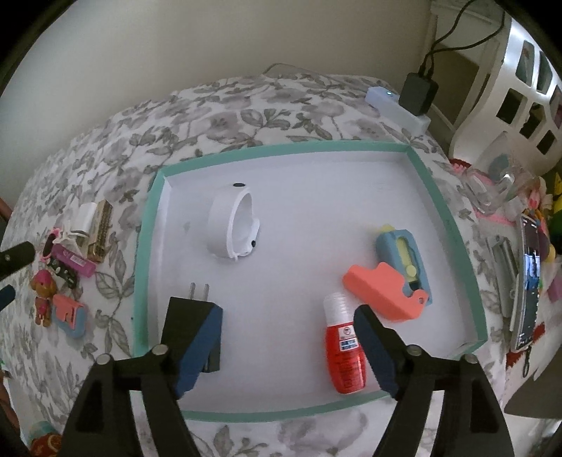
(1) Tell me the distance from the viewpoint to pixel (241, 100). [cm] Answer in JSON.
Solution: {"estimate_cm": 29.4}
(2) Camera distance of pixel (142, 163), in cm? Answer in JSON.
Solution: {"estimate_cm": 24.2}
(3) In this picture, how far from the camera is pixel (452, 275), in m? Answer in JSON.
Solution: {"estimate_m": 0.166}
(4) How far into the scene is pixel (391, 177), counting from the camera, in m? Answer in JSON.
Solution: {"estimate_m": 0.216}
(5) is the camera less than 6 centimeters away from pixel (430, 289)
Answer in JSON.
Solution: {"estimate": false}
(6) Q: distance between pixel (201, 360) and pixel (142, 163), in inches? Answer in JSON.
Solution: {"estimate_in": 11.4}
